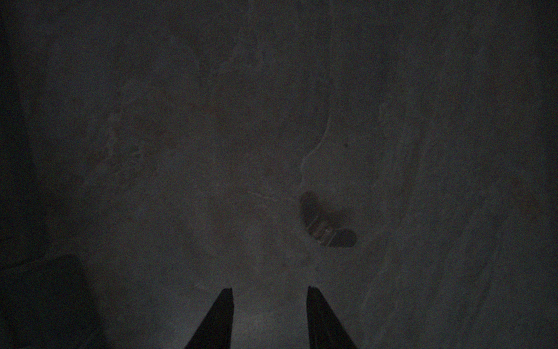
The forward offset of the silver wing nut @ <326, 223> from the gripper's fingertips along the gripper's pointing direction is 3.3in.
